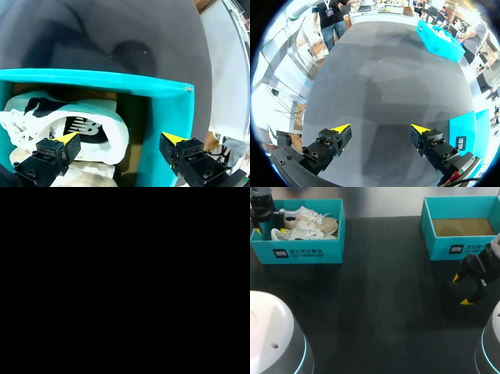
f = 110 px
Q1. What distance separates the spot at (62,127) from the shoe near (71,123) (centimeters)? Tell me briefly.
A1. It comes to 4 cm.

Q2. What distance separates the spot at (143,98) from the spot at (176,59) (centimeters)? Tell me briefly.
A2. It comes to 14 cm.

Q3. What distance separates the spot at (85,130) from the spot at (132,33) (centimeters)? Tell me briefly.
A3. It comes to 24 cm.

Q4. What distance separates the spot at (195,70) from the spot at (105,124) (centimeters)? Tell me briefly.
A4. It comes to 29 cm.

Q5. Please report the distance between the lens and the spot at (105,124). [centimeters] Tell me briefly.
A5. Roughly 13 cm from the viewpoint.

